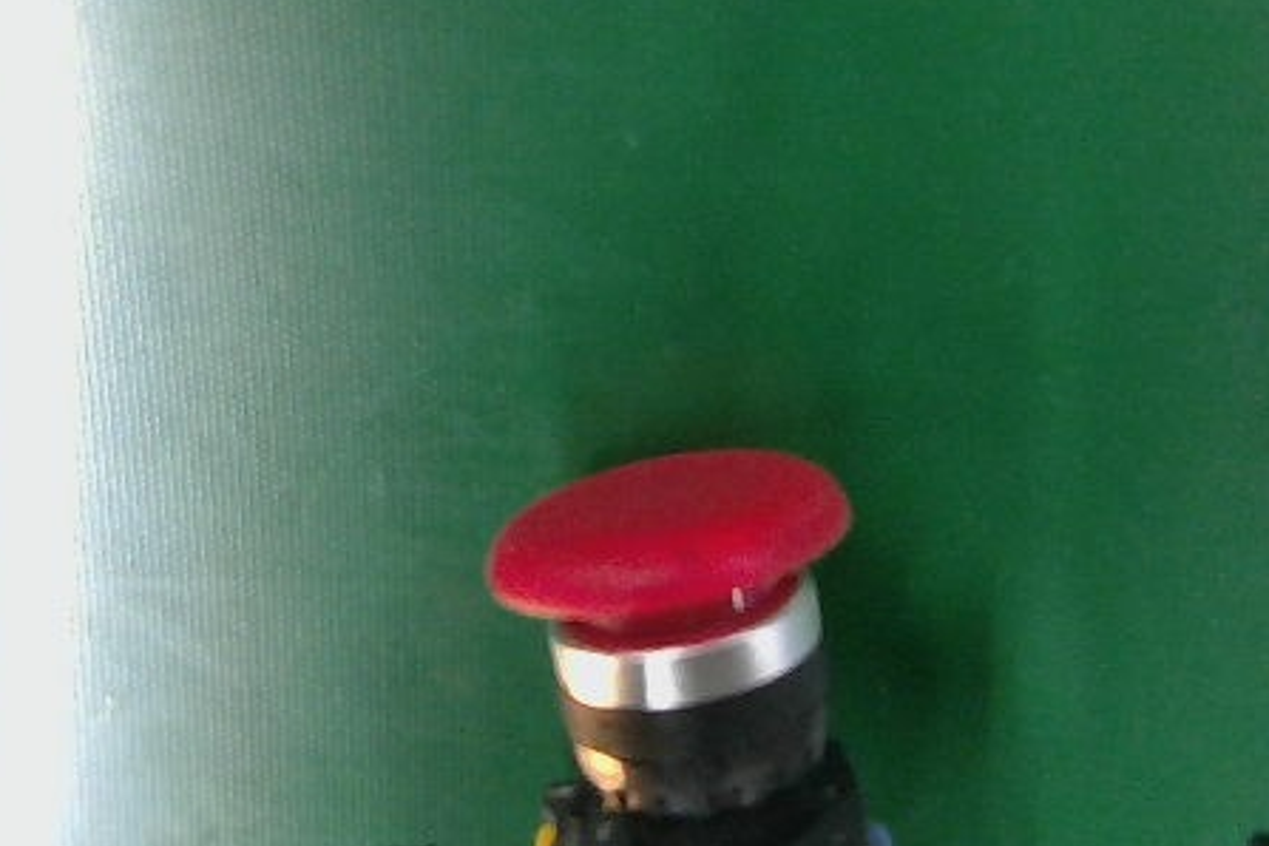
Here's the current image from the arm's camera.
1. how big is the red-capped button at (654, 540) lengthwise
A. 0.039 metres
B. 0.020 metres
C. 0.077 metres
A
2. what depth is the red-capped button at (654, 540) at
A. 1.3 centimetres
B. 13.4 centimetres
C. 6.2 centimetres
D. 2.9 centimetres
B
